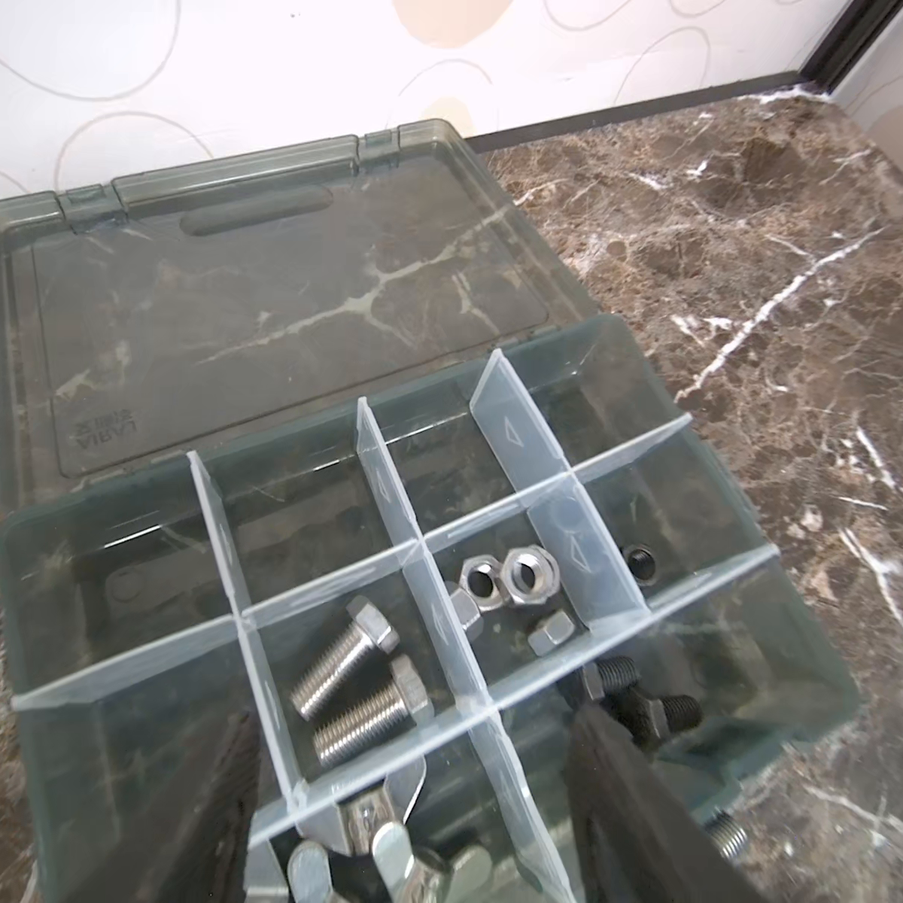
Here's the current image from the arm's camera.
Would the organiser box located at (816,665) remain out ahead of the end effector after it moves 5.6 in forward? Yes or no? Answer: no
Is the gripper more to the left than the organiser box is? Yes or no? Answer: yes
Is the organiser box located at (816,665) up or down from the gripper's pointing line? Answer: down
